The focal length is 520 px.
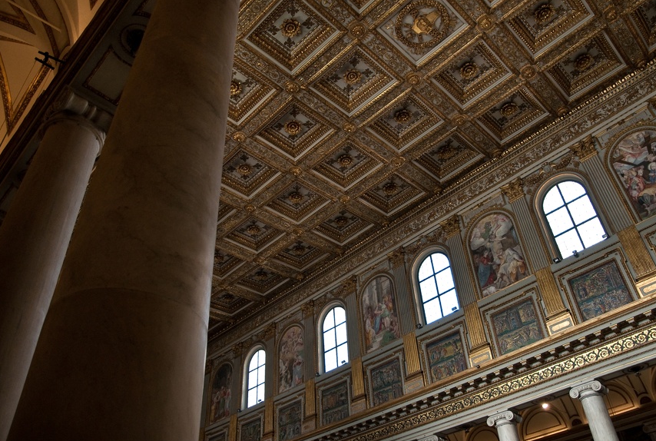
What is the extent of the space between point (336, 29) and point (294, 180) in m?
4.26

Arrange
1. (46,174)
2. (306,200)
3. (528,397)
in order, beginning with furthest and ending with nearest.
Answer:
1. (306,200)
2. (528,397)
3. (46,174)

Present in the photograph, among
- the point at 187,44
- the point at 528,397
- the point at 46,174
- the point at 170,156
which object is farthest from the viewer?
the point at 528,397

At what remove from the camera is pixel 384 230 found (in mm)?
14271

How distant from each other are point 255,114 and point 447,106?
4183 mm

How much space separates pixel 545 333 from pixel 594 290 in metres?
1.20

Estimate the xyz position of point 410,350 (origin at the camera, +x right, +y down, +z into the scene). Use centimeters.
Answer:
(191, 301, 1196)

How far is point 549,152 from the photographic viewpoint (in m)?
11.4

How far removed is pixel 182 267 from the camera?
2.36 metres

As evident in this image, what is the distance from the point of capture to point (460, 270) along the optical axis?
11895 millimetres

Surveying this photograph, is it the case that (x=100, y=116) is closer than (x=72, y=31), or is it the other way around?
(x=100, y=116)

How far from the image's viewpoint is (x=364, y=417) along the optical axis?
39.0 feet

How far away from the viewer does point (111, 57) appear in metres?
7.16

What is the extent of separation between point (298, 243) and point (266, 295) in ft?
8.95

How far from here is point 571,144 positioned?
1106 centimetres

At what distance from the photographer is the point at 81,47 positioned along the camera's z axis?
752cm

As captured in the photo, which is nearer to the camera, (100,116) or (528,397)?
(100,116)

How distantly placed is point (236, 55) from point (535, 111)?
6.62m

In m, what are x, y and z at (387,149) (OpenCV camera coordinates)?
(1.41, -1.68, 12.23)

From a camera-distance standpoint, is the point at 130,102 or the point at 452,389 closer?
the point at 130,102

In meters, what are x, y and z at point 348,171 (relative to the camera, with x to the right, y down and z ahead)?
(0.52, -1.22, 13.00)

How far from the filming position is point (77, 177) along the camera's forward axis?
21.3ft

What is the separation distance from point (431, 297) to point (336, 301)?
127 inches
